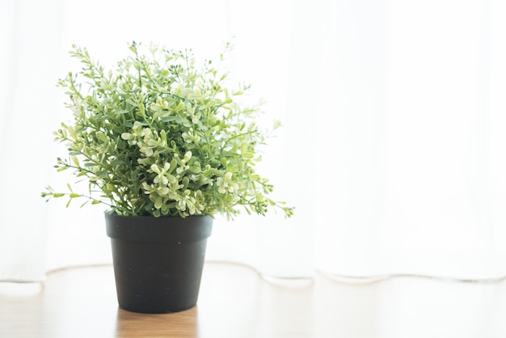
The potted plant @ x=161, y=166 lies at roughly 88.4 cm from the camera.
Between the surface at x=498, y=1 and the black flower pot @ x=158, y=260, the more distant from the lens is the surface at x=498, y=1.
The camera is separated from the surface at x=122, y=266 by 91.0 cm.
Seen from the camera, the surface at x=103, y=118 lies at a depth of 88.6 cm.
